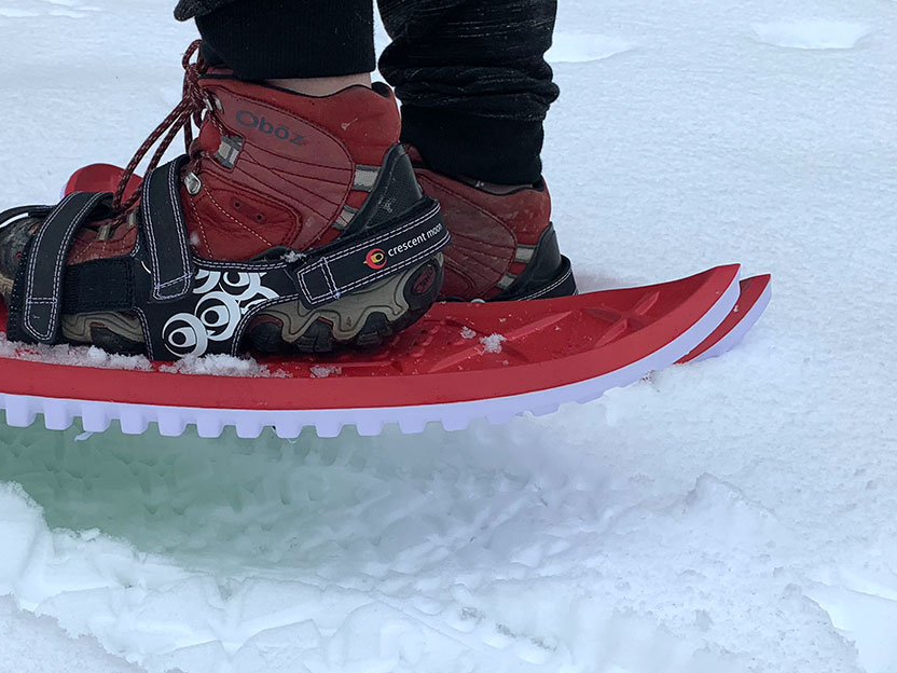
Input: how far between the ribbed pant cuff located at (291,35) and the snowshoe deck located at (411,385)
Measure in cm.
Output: 22.1 cm
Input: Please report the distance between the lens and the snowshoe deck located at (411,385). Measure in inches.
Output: 34.4 in
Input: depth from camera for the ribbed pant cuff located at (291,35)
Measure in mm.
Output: 861 mm
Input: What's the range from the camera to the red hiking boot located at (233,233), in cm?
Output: 92.6 cm
